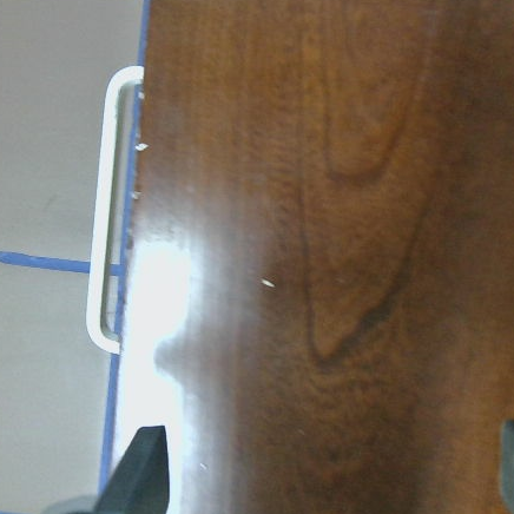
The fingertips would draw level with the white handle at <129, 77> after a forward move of 6.8 inches.
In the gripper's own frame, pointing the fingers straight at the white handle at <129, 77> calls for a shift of 4.2 inches to the left and 5.2 inches up.
